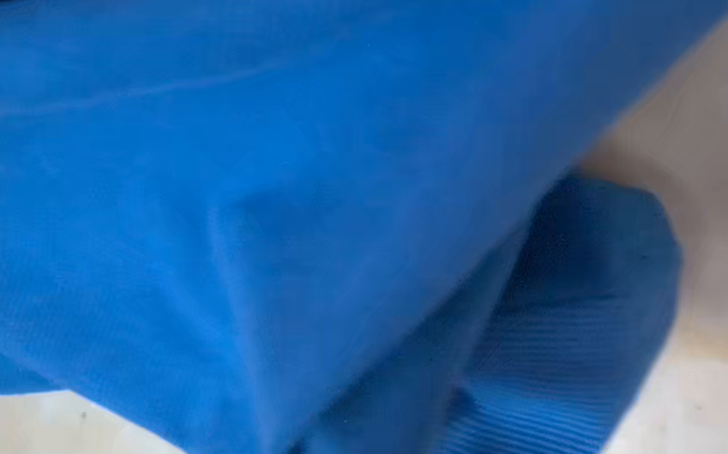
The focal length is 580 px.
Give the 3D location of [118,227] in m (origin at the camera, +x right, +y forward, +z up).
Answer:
(-0.055, 0.143, 0.000)

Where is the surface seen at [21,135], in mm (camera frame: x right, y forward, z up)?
(-70, 135, 18)

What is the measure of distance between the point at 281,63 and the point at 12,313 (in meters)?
0.103

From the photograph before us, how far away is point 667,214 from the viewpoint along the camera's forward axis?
133 millimetres

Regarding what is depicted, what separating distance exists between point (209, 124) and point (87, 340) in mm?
76

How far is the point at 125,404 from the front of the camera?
0.169 m

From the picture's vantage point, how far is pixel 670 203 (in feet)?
0.439

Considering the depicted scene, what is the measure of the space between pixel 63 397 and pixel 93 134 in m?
0.100

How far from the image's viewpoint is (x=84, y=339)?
16.4 centimetres

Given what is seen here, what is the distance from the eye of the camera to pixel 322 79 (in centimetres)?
11.1

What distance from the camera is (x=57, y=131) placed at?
131 millimetres

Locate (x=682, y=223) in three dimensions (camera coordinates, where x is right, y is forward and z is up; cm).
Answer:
(8.0, 13.4, 0.1)

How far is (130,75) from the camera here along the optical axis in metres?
0.119

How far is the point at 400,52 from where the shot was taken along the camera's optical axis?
0.106 meters

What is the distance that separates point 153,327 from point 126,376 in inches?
0.69

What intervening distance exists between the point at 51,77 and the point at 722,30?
0.465ft

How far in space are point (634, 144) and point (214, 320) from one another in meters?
0.110

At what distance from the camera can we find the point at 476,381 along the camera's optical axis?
119 mm
